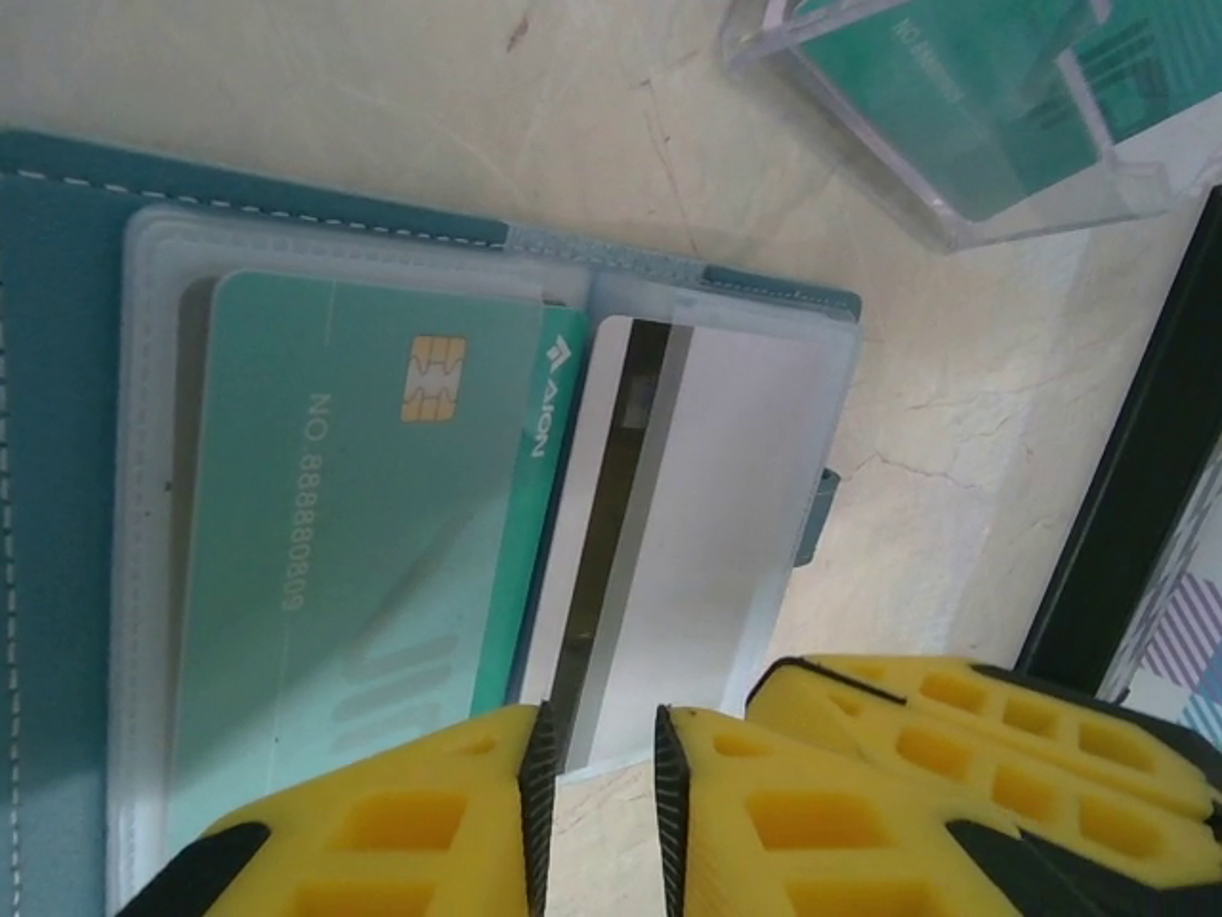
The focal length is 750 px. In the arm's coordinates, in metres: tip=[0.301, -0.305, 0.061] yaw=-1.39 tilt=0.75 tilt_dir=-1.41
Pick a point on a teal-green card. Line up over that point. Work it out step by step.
Teal-green card: at (384, 425)
Where the gripper would land: (465, 628)
Offset right in the picture ≈ -0.008 m
Offset up in the picture ≈ 0.036 m
Picture right, in the arm's axes = (cos(yaw), sin(yaw)) = (cos(-1.39), sin(-1.39)) = (0.180, -0.984)
Picture up, in the arm's axes = (-sin(yaw), cos(yaw)) = (0.984, 0.180)
Move = offset right × picture right + offset up × picture up = -0.008 × (0.180, -0.984) + 0.036 × (0.984, 0.180) = (0.034, 0.014) m
New position = tip + move = (0.301, -0.305) + (0.034, 0.014) = (0.335, -0.291) m
Distance to move = √(0.034² + 0.014²) = 0.037 m
Lined up before the move (within 0.02 m)? 0.037 ≥ 0.02, so no
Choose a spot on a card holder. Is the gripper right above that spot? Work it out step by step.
Card holder: at (69, 191)
Where the gripper would land: (465, 628)
Offset right in the picture ≈ -0.032 m
Offset up in the picture ≈ 0.065 m
Picture right, in the arm's axes = (cos(yaw), sin(yaw)) = (cos(-1.39), sin(-1.39)) = (0.180, -0.984)
Picture up, in the arm's axes = (-sin(yaw), cos(yaw)) = (0.984, 0.180)
Move = offset right × picture right + offset up × picture up = -0.032 × (0.180, -0.984) + 0.065 × (0.984, 0.180) = (0.058, 0.043) m
New position = tip + move = (0.301, -0.305) + (0.058, 0.043) = (0.359, -0.262) m
Distance to move = √(0.058² + 0.043²) = 0.072 m
Lined up (within 0.02 m)? 0.072 ≥ 0.02, so no
